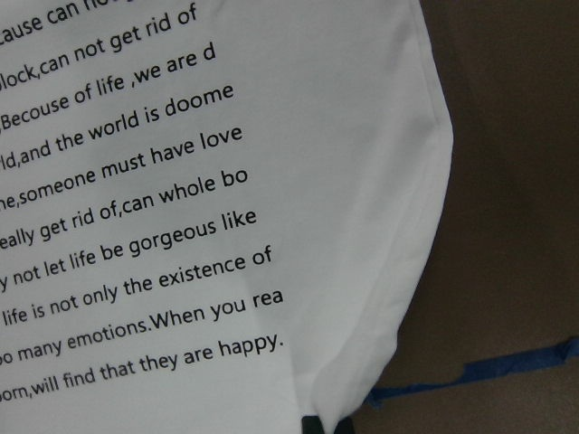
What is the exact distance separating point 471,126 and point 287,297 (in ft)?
0.419

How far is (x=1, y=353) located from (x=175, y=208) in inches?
5.64

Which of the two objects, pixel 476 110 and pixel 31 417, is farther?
pixel 31 417

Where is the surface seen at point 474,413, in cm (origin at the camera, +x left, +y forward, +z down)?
(-9.4, 21.3, 10.1)

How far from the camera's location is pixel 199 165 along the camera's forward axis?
226 millimetres

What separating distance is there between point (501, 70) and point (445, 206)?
71 millimetres

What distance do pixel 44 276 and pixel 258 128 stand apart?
0.499ft

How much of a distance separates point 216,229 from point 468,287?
134 mm

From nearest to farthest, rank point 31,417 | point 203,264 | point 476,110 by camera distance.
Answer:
point 476,110 < point 203,264 < point 31,417

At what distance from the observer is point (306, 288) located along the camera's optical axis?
22.1cm

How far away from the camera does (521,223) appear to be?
0.672ft

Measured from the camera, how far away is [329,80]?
0.699ft

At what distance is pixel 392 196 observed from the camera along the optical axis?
21.1 cm

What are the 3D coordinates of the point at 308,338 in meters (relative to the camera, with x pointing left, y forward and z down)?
(-0.009, 0.222, 0.065)

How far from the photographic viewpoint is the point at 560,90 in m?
0.199

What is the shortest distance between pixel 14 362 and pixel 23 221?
8.5 centimetres

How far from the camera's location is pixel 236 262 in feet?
0.742

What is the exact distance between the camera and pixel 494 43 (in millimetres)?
203

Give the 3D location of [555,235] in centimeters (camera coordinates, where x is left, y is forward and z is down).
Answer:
(-12.8, 20.3, 1.0)

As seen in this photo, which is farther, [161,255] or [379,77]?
[161,255]

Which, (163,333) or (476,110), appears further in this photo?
(163,333)

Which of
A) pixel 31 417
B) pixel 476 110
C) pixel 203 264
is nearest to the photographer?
pixel 476 110

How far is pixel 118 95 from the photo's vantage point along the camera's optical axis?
0.231m
